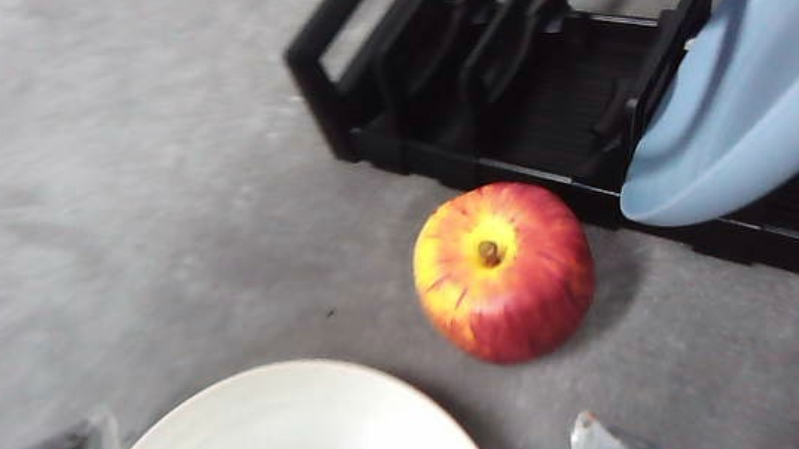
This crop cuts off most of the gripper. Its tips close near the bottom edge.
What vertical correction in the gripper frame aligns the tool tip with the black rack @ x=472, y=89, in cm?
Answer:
5.3 centimeters up
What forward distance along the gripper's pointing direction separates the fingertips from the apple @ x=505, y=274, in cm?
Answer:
~12.1 centimeters
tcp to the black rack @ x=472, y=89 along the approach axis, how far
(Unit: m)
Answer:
~0.192 meters
